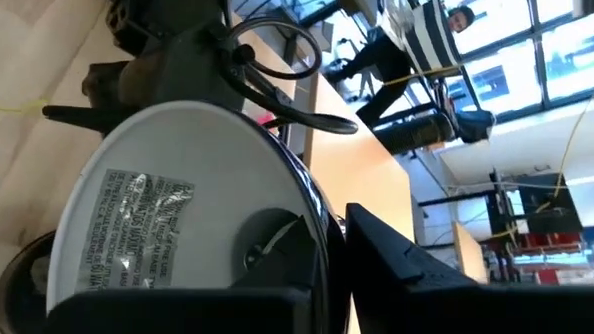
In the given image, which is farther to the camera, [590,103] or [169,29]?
[590,103]

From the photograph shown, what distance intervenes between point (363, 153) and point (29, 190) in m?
0.864

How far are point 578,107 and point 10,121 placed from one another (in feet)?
13.981

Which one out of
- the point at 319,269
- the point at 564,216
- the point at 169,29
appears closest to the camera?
the point at 319,269

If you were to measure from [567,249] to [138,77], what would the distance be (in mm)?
3931

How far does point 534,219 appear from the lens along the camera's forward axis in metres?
2.838

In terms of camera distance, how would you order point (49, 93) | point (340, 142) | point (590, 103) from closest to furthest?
point (49, 93) < point (340, 142) < point (590, 103)

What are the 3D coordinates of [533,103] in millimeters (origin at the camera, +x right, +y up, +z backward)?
(2532, 679, -3380)

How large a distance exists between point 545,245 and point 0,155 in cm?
385.5

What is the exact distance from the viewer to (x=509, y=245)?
2966mm

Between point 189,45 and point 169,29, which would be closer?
point 189,45

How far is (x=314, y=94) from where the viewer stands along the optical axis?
90.0cm

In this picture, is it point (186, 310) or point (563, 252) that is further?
point (563, 252)

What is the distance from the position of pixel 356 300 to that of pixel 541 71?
4.098m

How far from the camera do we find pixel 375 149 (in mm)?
1130

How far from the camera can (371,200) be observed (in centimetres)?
99.3

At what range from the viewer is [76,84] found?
1.308 feet

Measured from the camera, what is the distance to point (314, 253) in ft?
0.233

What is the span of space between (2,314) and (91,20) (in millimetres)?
359

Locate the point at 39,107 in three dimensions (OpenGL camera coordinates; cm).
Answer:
(-28.6, 6.6, -36.1)

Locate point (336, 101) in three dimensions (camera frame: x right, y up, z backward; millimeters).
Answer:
(122, 202, -996)

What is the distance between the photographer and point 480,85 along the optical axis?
135.07 inches

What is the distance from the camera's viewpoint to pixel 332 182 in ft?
2.724
